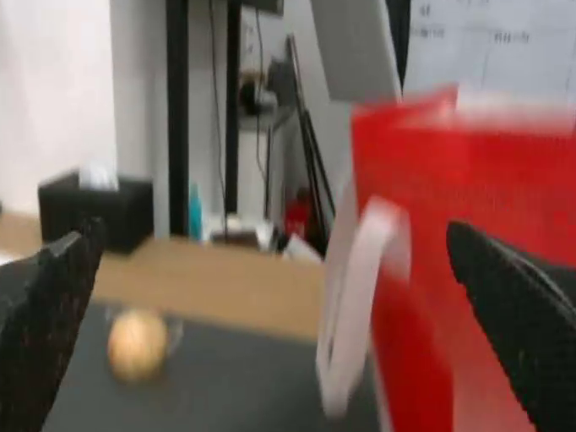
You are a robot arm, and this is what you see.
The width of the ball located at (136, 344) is 7.6 cm.
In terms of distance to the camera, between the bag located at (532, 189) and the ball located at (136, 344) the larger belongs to the ball.
